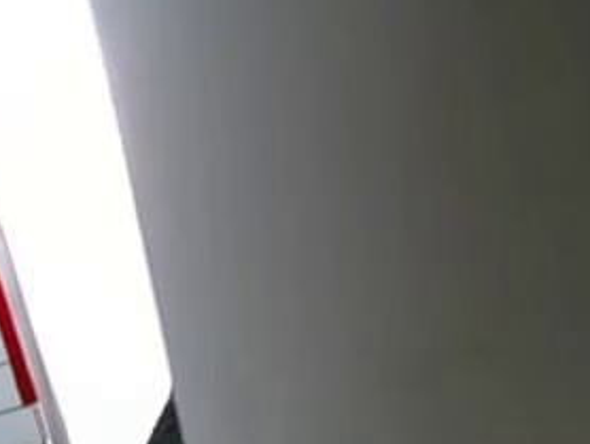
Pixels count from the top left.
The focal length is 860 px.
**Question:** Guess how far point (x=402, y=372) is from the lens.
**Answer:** approximately 4.7 centimeters

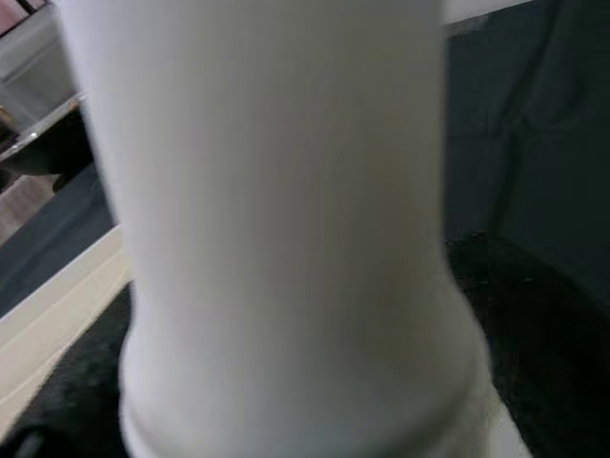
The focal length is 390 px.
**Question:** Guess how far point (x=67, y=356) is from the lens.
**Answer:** approximately 6.5 centimeters

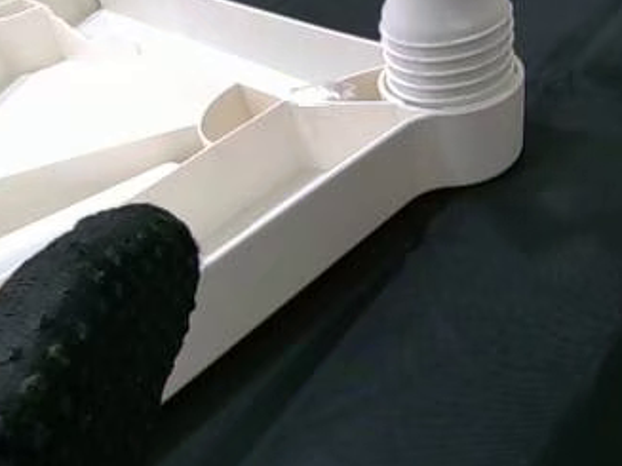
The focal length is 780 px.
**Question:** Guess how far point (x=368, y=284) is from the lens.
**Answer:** approximately 26.2 centimeters

